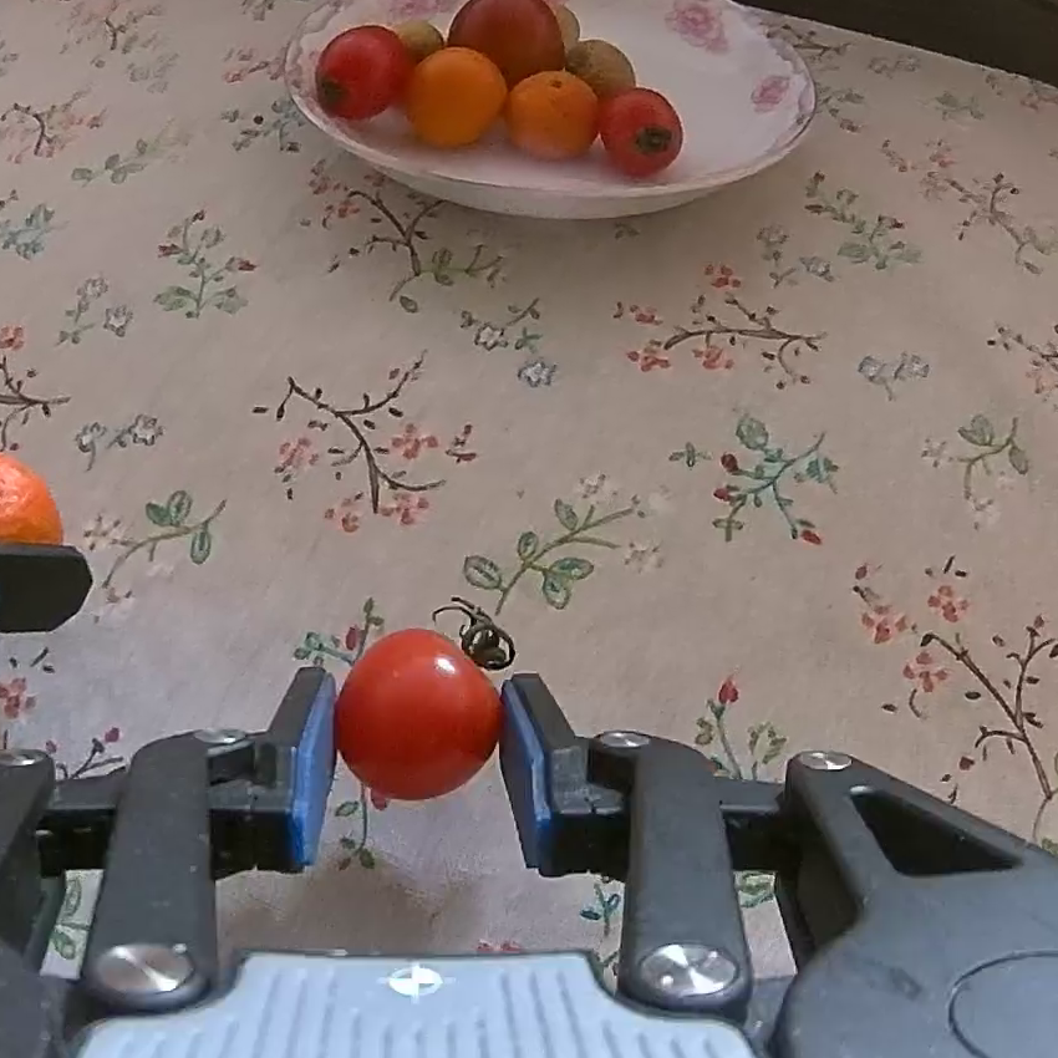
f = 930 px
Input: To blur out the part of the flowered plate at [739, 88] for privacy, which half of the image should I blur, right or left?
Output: right
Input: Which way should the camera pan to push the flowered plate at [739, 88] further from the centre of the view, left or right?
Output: left
